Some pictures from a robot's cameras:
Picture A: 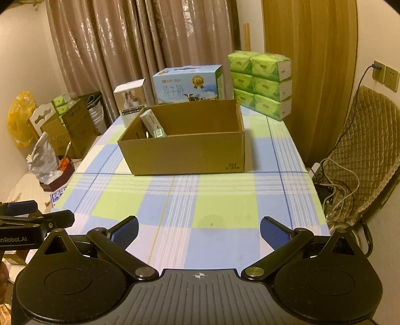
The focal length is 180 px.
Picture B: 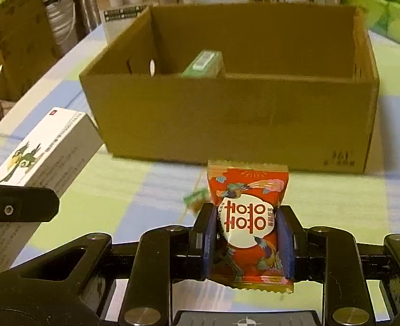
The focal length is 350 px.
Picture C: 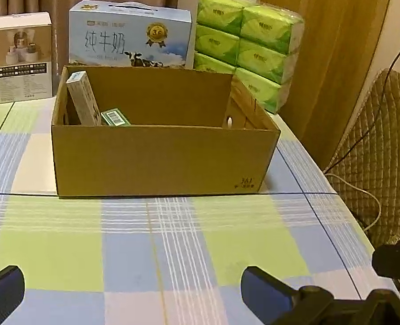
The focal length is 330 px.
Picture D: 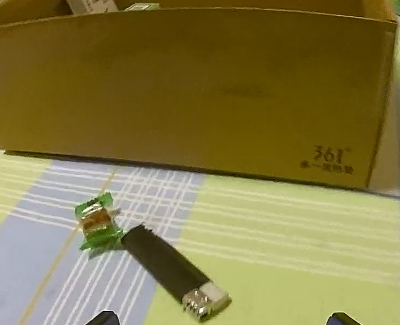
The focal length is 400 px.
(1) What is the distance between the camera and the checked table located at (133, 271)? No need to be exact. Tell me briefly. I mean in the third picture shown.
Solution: Looks like 40 cm.
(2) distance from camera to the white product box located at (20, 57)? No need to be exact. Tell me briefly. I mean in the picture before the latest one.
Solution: Close to 61 cm.
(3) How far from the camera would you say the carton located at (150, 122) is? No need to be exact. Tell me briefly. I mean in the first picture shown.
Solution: Maybe 59 cm.
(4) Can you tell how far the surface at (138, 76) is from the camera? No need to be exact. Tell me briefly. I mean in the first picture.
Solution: About 148 cm from the camera.
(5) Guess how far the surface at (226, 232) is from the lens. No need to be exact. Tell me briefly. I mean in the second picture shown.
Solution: It's about 14 cm away.
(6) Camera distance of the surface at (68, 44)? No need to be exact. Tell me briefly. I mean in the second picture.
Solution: 161 cm, roughly.
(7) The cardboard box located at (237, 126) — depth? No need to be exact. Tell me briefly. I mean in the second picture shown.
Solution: Around 38 cm.
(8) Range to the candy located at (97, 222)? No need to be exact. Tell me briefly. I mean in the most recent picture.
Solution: Close to 26 cm.
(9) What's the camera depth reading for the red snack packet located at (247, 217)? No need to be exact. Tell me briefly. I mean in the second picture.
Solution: I'd say 14 cm.
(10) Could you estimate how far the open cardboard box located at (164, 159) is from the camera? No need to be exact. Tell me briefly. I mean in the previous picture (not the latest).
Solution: Close to 47 cm.
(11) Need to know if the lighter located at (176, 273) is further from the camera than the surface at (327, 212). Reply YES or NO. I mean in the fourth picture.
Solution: NO
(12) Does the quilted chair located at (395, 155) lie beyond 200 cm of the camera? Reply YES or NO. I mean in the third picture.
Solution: NO
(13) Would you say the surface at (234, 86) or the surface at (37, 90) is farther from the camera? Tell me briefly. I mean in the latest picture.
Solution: I'd go with the surface at (37, 90).
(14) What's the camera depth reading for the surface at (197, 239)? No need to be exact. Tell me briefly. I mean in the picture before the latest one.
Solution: Approximately 46 cm.
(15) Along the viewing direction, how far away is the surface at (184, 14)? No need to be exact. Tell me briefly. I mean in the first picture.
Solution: Around 107 cm.
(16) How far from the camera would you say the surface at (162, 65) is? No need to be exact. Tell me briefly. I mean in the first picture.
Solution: 141 cm or so.
